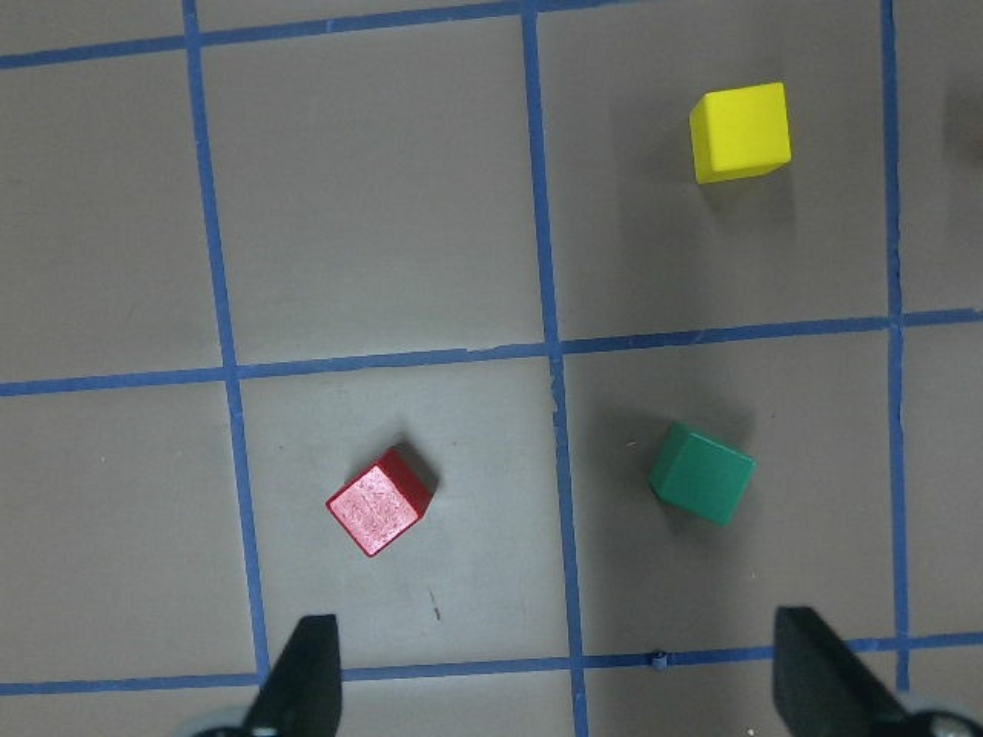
How far forward, along the gripper's axis, is the block located at (739, 126) from the tips of the jaws?
A: 54.9 cm
B: 17.3 cm
C: 30.8 cm
D: 9.7 cm

C: 30.8 cm

Calculate the gripper-frame translation, excluding approach, that aligns the gripper with the block located at (739, 126).
A: right: 13.8 cm / down: 17.7 cm
B: left: 13.8 cm / up: 17.7 cm
C: right: 13.8 cm / up: 17.7 cm
D: left: 13.8 cm / down: 17.7 cm

C: right: 13.8 cm / up: 17.7 cm

